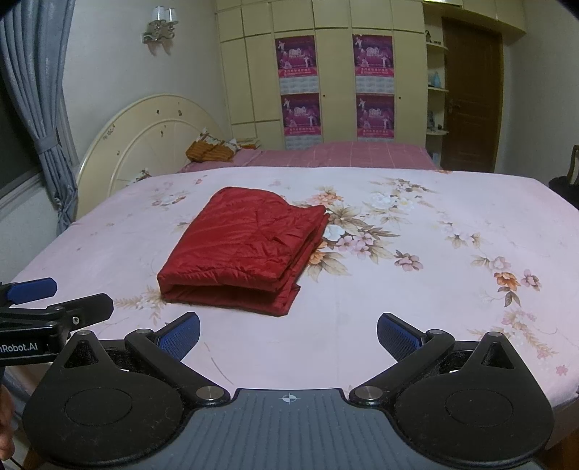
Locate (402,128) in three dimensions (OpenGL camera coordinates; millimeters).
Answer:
(1089, 1192, -2319)

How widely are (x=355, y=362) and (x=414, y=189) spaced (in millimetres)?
581

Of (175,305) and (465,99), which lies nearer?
(175,305)

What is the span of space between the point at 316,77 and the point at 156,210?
218.0 cm

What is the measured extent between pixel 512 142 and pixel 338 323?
3383 millimetres

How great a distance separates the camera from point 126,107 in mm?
1176

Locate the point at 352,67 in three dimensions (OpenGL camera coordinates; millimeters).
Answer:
(564, 1692, -2057)

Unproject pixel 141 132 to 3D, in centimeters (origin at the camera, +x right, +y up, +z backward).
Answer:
(-91.2, 71.7, -135.8)

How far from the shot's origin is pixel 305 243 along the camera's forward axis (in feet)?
1.468

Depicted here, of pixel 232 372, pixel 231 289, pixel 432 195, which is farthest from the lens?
pixel 432 195

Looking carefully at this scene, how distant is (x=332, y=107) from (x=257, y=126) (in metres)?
0.775

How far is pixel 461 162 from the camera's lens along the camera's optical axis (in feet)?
8.790

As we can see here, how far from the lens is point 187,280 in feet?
1.245

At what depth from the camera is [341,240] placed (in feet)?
1.729

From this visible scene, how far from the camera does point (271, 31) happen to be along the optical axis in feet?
6.310

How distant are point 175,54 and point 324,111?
147.1 cm

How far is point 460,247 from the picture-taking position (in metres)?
0.474

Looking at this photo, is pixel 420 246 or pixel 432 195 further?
pixel 432 195

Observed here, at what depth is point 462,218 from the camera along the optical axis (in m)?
0.563

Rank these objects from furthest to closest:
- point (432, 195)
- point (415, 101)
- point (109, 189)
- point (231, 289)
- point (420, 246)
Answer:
point (415, 101)
point (109, 189)
point (432, 195)
point (420, 246)
point (231, 289)

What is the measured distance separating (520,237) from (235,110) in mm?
2668

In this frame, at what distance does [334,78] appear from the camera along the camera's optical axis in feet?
7.080

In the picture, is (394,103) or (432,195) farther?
(394,103)
